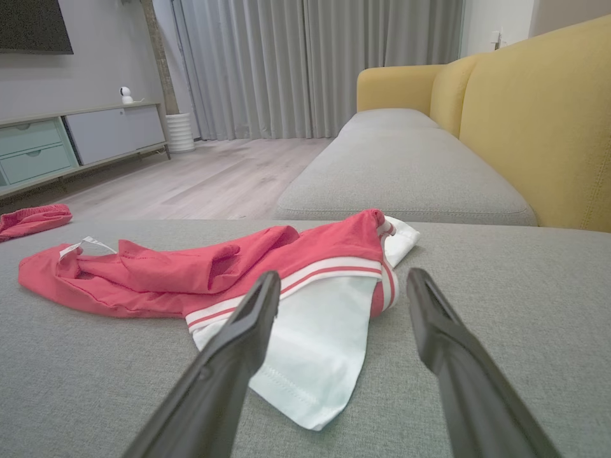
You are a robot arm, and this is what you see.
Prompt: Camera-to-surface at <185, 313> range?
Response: Roughly 0.257 meters.

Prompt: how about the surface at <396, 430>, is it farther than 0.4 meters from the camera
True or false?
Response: False.

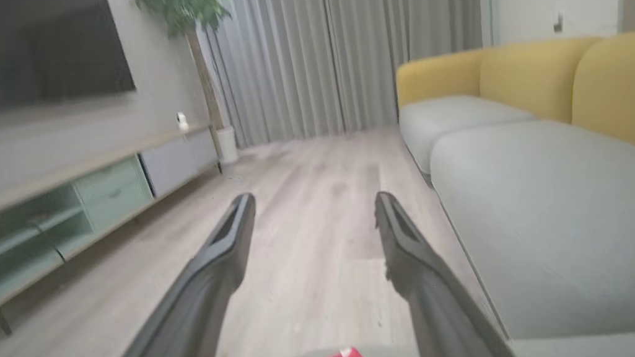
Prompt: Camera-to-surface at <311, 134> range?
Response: Roughly 3.745 meters.

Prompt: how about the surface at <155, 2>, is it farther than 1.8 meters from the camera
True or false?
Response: True.

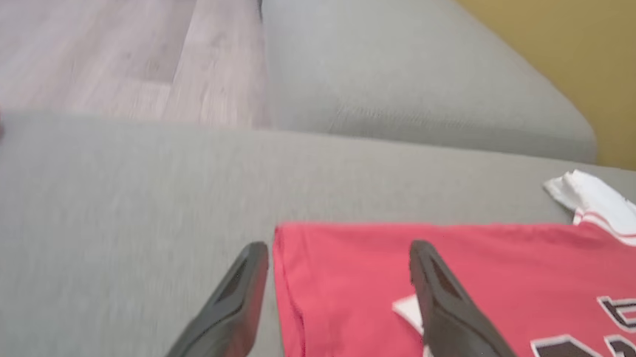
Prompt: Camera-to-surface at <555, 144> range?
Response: Roughly 0.596 meters.

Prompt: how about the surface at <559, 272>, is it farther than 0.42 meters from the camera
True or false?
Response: False.

